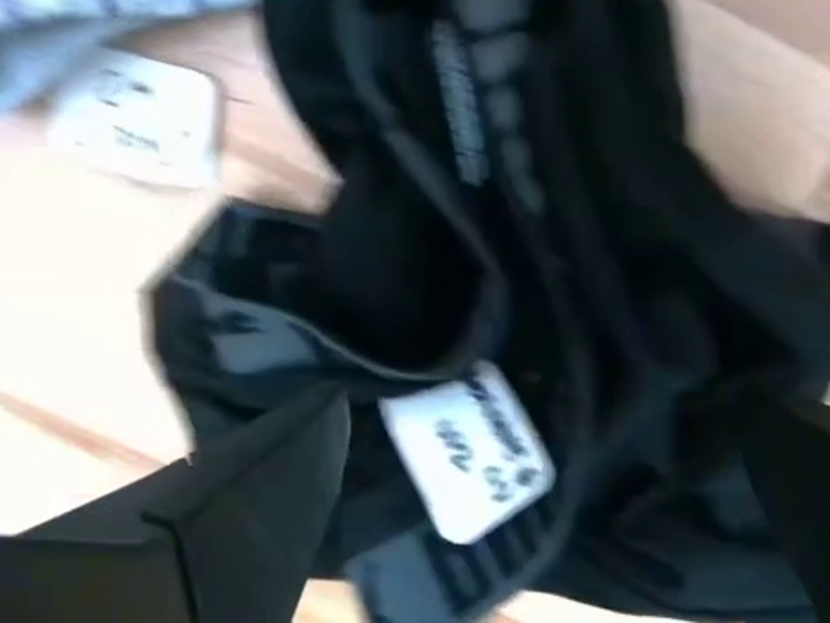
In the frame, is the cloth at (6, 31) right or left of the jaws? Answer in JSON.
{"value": "left"}
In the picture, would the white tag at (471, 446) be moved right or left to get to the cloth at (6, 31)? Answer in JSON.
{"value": "left"}
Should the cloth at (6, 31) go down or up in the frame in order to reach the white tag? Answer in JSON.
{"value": "down"}
